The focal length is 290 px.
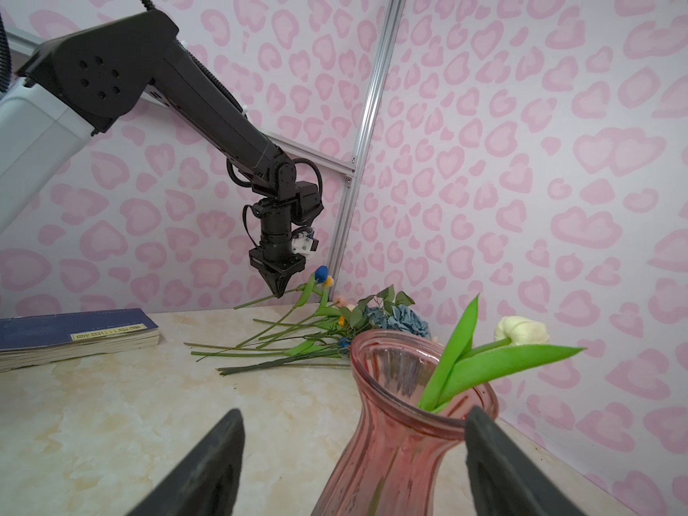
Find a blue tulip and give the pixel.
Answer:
(321, 271)

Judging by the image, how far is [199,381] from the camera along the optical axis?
1.462 ft

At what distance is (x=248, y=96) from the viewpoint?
67.8cm

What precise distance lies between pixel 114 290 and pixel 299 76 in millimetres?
629

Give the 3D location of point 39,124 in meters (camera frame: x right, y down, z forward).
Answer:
(-0.268, -0.111, 0.264)

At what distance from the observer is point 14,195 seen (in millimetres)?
268

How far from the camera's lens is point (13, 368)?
382 mm

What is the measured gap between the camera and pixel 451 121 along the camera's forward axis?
71.0cm

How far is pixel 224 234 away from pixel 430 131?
58.5 centimetres

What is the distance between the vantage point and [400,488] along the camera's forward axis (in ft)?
0.575

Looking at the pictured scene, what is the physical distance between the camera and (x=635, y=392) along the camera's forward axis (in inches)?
17.37

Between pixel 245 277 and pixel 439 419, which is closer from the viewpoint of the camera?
pixel 439 419

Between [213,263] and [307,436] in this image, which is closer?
[307,436]

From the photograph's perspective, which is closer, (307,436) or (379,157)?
(307,436)

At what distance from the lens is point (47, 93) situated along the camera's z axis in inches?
10.25

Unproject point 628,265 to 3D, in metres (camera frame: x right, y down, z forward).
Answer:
(0.469, 0.012, 0.459)

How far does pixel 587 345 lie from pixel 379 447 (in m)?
0.510

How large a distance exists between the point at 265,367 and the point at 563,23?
0.839m
